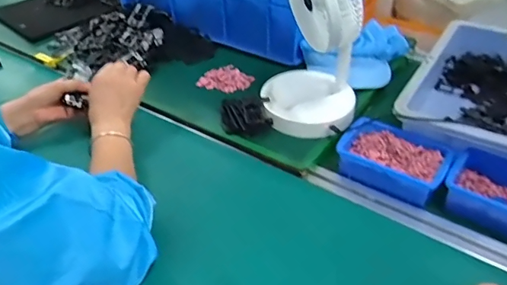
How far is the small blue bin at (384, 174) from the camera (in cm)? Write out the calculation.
Opposite edges: (340, 137), (443, 181)
Actual span ≈ 17.0 cm
Span in the image = √((443 − 340)² + (181 − 137)²) = 112 px
Focal length ≈ 450 px
Distance = focal length × actual span / span in the image = 450 × 17.0 / 112 = 68.3 cm
